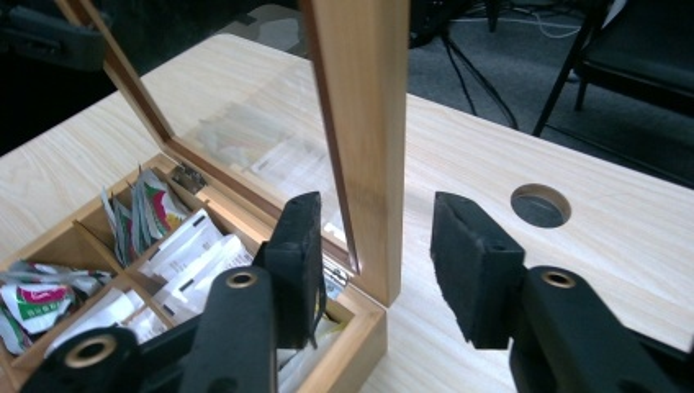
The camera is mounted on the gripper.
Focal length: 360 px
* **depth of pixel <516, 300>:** 0.073 m
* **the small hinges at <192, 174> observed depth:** 0.273 m
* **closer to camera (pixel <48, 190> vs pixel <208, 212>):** pixel <208, 212>
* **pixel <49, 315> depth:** 0.226 m
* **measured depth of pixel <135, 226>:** 0.244 m
